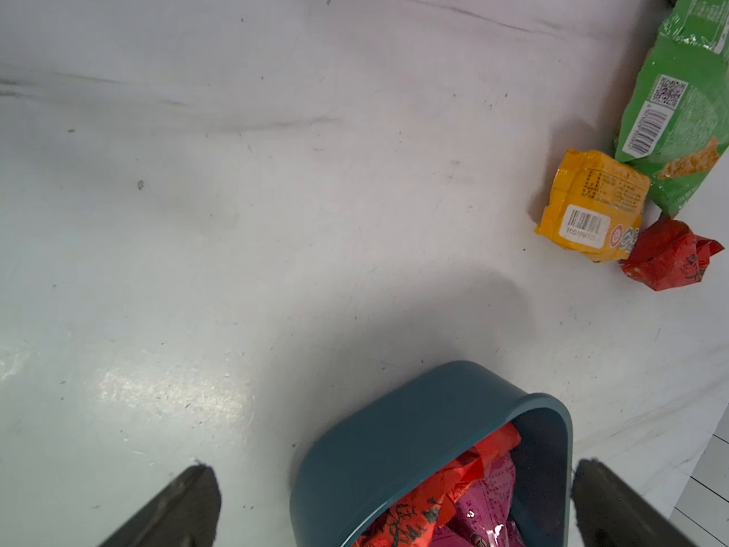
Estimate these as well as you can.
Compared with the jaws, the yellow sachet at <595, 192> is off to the right.
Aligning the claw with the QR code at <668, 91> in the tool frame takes 18 cm to the right and 7 cm up.
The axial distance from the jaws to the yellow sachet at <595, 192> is 15 cm.
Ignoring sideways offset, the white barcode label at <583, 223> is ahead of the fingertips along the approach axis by 15 cm.
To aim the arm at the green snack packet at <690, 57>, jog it 19 cm to the right and 9 cm up.
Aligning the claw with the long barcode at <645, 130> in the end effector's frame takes 17 cm to the right and 5 cm up.
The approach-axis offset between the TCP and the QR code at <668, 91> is 19 cm.
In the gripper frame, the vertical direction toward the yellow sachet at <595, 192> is up.
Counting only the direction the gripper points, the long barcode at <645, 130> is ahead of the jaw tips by 18 cm.
